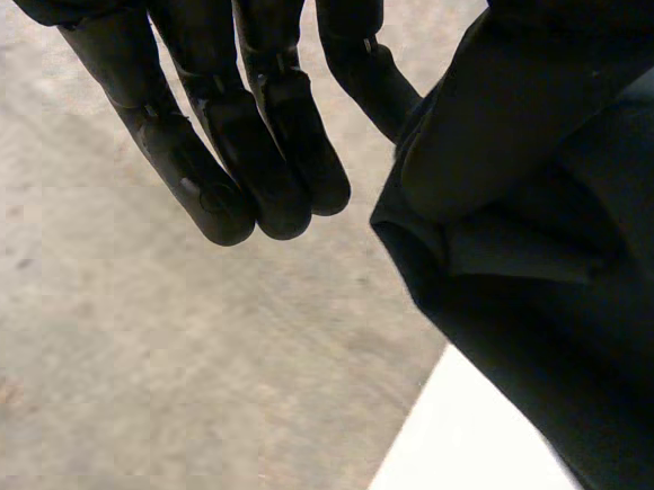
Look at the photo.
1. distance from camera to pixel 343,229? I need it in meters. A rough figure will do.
Roughly 0.62 m.
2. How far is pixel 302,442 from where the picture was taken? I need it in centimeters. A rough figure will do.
Roughly 55 cm.
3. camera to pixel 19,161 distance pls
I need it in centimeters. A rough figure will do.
Roughly 52 cm.
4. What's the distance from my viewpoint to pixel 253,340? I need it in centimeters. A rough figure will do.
Roughly 56 cm.
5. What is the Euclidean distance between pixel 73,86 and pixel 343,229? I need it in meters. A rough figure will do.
Roughly 0.38 m.
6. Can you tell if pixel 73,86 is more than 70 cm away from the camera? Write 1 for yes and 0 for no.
0
